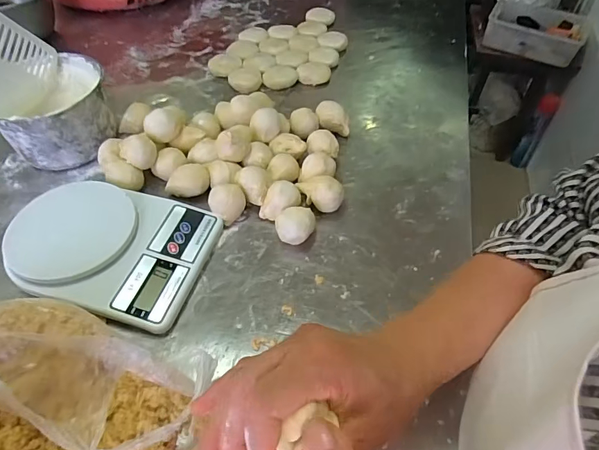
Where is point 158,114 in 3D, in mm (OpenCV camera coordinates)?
(-182, -143, 528)

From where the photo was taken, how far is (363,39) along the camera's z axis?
767 mm

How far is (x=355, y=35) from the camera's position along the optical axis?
0.77 m

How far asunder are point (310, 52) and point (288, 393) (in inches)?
25.50

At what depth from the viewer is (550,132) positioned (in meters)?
1.50

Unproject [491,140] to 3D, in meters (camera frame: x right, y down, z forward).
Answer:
(0.749, -0.331, 1.615)

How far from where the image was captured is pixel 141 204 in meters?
0.48

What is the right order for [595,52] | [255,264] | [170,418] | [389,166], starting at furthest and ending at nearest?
[595,52] → [389,166] → [255,264] → [170,418]

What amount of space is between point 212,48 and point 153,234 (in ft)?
1.52

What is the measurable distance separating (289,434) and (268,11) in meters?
0.85

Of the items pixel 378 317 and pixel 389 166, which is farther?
pixel 389 166

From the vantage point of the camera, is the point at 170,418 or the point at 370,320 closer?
the point at 170,418

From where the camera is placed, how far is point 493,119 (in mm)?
1545

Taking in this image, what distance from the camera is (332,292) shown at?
43.6 centimetres

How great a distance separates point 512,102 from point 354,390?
1.60 m

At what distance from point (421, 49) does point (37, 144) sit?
0.64 meters

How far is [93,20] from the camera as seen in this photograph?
2.753 feet

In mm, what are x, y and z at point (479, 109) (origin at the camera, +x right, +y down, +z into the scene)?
(681, -438, 1563)

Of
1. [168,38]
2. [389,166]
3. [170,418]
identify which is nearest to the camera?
[170,418]

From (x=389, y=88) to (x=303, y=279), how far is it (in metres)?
0.39

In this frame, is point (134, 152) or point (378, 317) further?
point (134, 152)

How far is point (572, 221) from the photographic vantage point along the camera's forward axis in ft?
1.04

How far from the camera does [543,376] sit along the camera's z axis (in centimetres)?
21.5
